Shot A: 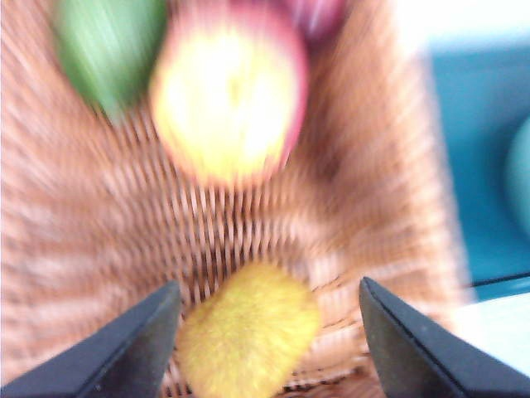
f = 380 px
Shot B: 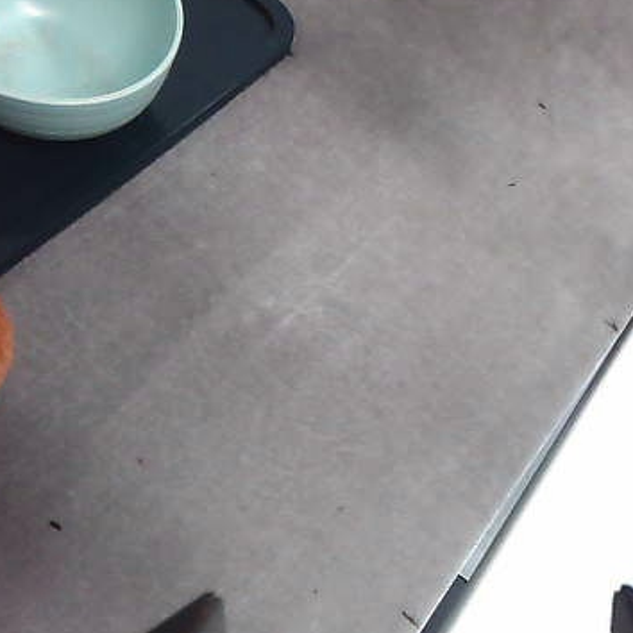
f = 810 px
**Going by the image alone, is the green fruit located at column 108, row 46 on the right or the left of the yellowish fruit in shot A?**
Left

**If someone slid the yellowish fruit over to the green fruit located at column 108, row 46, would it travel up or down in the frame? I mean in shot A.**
Up

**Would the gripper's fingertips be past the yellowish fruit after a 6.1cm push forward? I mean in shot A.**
Yes

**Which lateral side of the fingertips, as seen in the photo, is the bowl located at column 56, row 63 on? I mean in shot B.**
Left

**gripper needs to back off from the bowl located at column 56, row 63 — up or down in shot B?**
Down

